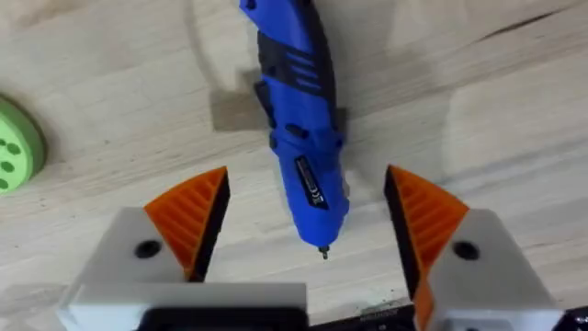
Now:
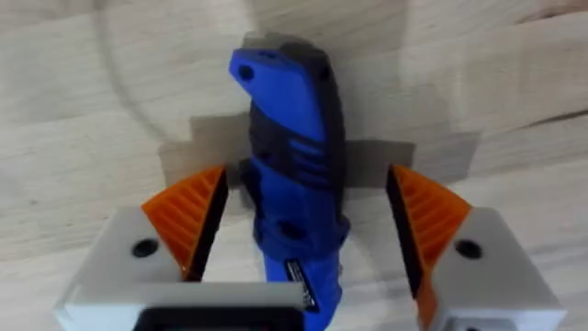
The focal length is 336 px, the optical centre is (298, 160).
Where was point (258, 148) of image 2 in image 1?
[266, 66]
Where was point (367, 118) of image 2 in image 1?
[350, 45]
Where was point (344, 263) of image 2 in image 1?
[351, 182]
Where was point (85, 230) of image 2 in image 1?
[144, 164]
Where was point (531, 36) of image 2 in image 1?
out of view
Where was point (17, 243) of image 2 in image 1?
[95, 179]
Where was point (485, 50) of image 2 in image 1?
out of view
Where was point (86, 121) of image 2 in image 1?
[143, 69]
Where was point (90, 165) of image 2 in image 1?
[146, 106]
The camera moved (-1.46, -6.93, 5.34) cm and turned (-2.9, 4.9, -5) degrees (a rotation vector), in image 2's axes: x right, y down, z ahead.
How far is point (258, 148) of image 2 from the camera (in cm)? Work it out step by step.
Same point in image 1: (266, 66)
Lens distortion: small
Corrected for the turn = (266, 66) rotated by (2.9, -4.9, 5) degrees = (245, 42)
Parallax in y = 42 - 148 = -106 px
Pixels from centre = 42 - 160 = -118 px
Depth = (focal length · move down - pixels from centre · move ahead) / parallax = (336 · (-6.93) - (-118) · 5.34) / (-106) = (-2328.48 - (-630.12)) / (-106) = -1698.36 / (-106) = 16.0 cm
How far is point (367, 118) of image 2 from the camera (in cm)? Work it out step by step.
Same point in image 1: (350, 45)
Lens distortion: small
Corrected for the turn = (350, 45) rotated by (2.9, -4.9, 5) degrees = (332, 31)
Parallax in y = 31 - 118 = -87 px
Pixels from centre = 31 - 160 = -129 px
Depth = (focal length · move down - pixels from centre · move ahead) / parallax = (336 · (-6.93) - (-129) · 5.34) / (-87) = (-2328.48 - (-688.86)) / (-87) = -1639.62 / (-87) = 18.8 cm
